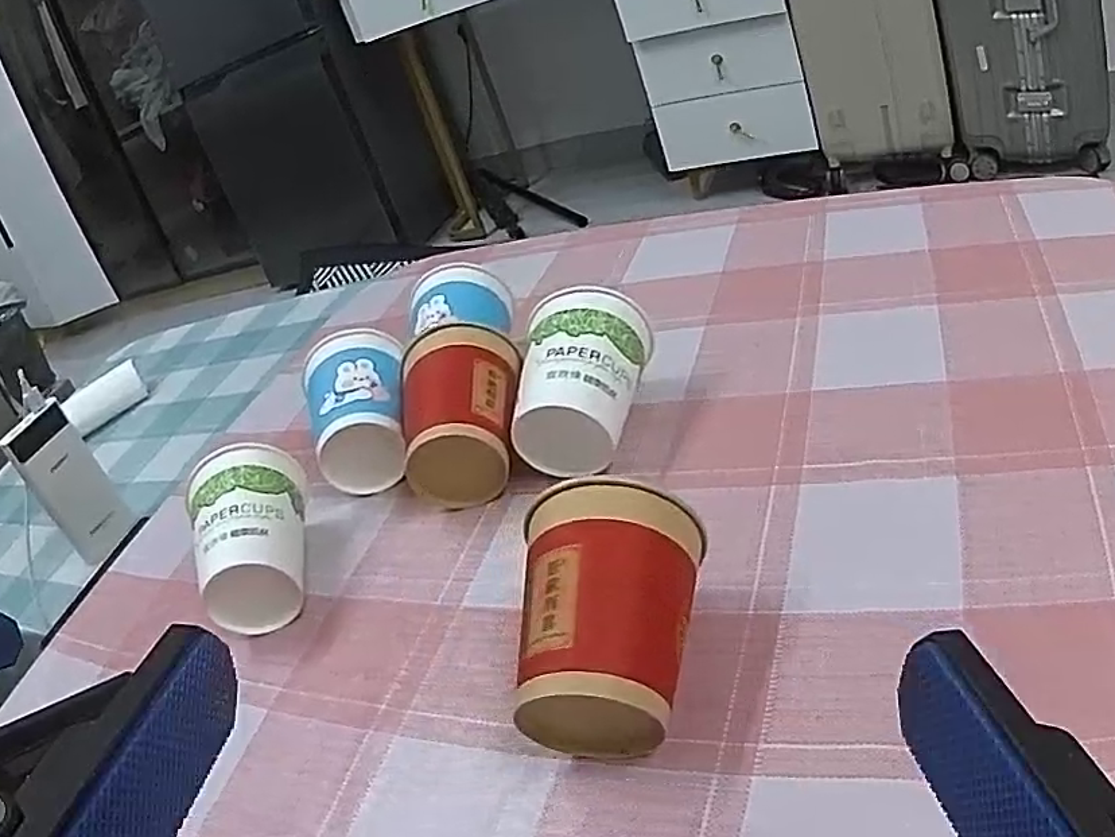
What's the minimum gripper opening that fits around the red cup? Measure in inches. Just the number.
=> 2.3
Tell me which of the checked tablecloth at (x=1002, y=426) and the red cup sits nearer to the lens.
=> red cup
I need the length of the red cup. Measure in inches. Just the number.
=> 3.9
